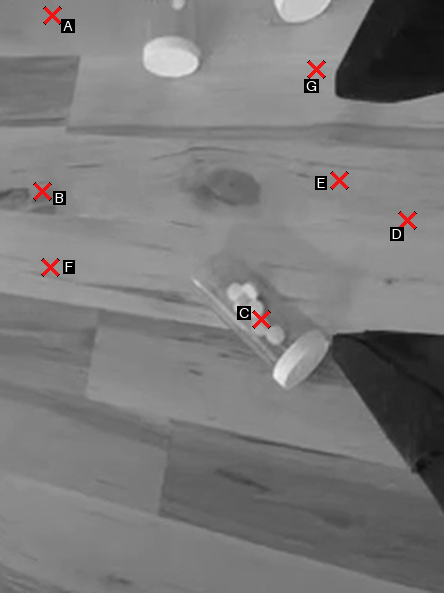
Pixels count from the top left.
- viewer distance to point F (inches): 13.6
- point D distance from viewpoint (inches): 10.9
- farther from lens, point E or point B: point B
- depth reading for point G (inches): 11.8
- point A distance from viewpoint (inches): 14.4
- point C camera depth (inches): 11.1
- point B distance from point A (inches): 3.9
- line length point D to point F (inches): 7.1
